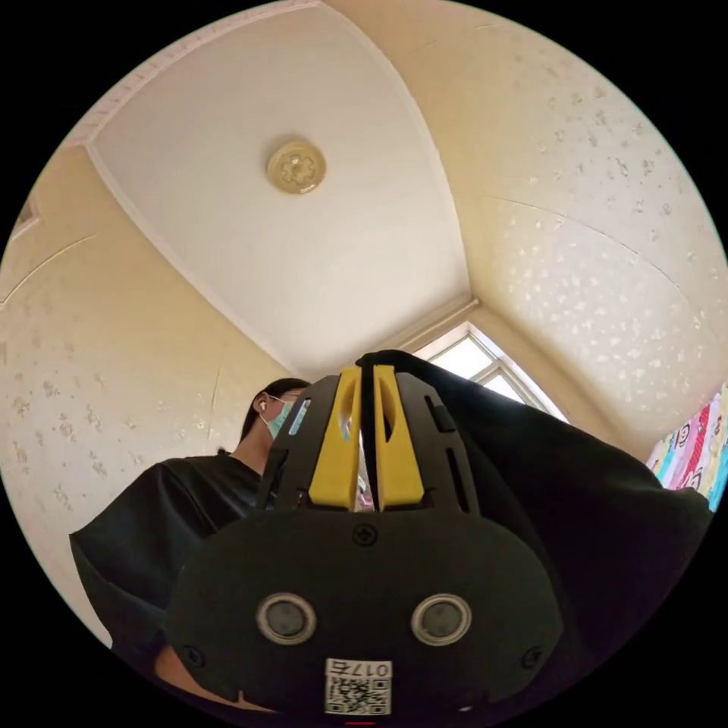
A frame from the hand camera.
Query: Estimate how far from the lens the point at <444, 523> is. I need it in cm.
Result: 4.5 cm
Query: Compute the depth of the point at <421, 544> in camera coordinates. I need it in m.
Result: 0.041 m
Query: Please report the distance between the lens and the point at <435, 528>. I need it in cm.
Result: 4.5 cm
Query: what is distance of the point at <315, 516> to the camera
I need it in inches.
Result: 1.9 in
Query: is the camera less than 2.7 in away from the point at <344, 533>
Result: yes
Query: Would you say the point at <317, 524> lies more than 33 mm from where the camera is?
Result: yes
